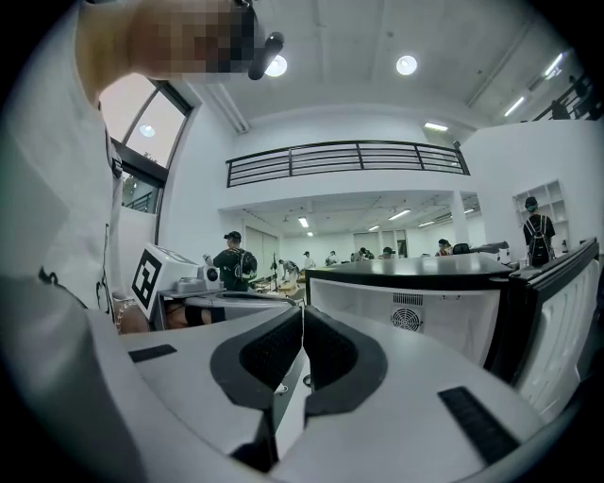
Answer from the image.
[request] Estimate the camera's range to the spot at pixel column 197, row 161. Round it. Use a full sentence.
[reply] The estimated depth of the spot at pixel column 197, row 161 from the camera is 88 in.
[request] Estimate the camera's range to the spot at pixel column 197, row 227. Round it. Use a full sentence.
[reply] The estimated depth of the spot at pixel column 197, row 227 from the camera is 93 in.
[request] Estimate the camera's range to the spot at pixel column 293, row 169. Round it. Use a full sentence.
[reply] The estimated depth of the spot at pixel column 293, row 169 from the camera is 116 in.
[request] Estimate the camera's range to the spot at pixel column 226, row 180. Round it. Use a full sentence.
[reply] The estimated depth of the spot at pixel column 226, row 180 from the camera is 126 in.
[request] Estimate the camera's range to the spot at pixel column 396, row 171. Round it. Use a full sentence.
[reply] The estimated depth of the spot at pixel column 396, row 171 from the camera is 98 in.
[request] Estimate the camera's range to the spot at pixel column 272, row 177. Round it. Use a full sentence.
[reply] The estimated depth of the spot at pixel column 272, row 177 from the camera is 118 in.
